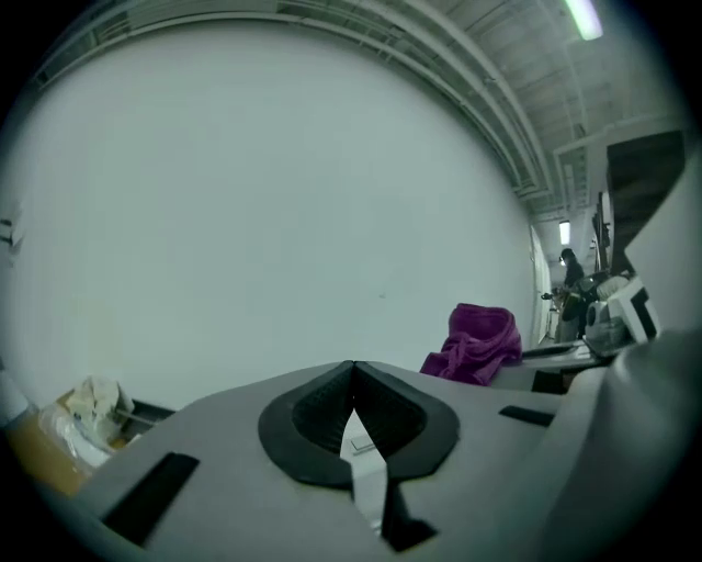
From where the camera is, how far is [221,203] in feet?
1.071

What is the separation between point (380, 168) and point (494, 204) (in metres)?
1.190

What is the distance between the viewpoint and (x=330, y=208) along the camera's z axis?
17.70 inches

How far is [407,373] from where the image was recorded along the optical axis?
0.289 feet

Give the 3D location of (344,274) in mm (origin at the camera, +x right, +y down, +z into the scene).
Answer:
(-20, -13, 456)

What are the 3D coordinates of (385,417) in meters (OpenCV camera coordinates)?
(0.018, 0.075, 0.074)

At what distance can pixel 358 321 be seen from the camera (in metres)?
0.463

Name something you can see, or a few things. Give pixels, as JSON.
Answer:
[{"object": "purple cloth", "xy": [479, 343]}]

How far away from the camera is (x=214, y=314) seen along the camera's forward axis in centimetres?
31.3

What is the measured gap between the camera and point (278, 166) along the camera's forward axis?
0.390 m

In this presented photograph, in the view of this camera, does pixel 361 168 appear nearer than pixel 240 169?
No

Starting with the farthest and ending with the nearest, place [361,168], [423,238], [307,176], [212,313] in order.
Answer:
[423,238] > [361,168] > [307,176] > [212,313]

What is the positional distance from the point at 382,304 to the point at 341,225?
26.6 centimetres

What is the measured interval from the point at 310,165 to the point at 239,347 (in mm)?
532

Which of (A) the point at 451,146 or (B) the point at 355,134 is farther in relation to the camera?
(A) the point at 451,146

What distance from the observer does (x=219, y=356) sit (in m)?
0.308

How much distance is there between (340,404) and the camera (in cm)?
8.8

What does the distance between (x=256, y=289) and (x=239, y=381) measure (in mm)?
234
